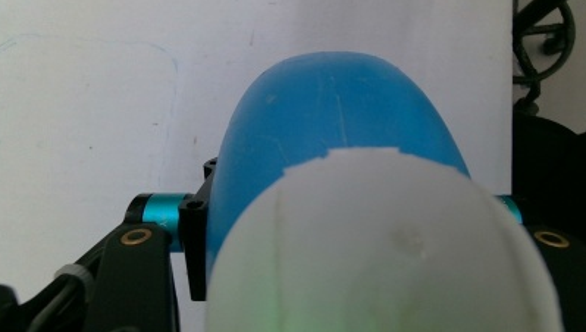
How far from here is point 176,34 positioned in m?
0.30

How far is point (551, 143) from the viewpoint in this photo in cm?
38.8

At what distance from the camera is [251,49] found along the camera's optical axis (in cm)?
29.2

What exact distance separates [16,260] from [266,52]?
281 millimetres

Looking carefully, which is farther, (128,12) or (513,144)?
(513,144)

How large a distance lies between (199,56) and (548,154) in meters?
0.42

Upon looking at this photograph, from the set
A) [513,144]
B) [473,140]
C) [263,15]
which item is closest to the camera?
[473,140]

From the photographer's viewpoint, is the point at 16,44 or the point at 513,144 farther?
the point at 513,144

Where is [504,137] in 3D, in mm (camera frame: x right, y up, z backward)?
(184, 25, -275)

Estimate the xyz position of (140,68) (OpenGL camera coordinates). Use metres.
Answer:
(-0.140, 0.089, -0.293)

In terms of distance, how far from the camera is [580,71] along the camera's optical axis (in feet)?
3.06

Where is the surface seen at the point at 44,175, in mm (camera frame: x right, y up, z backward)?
(-219, -8, -281)

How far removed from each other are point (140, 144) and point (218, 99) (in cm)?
8.0

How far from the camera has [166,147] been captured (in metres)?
0.28

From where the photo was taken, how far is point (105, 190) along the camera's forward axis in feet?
0.91

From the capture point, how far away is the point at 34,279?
0.27 meters

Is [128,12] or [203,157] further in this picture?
[128,12]

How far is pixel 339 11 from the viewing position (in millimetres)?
295

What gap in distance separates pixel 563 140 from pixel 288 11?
37.0 cm

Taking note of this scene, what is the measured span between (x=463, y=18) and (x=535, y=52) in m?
0.91

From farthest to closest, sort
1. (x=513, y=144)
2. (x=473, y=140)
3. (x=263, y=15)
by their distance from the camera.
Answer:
1. (x=513, y=144)
2. (x=263, y=15)
3. (x=473, y=140)

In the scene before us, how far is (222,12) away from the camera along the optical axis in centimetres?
29.8

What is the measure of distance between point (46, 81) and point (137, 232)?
0.29 metres
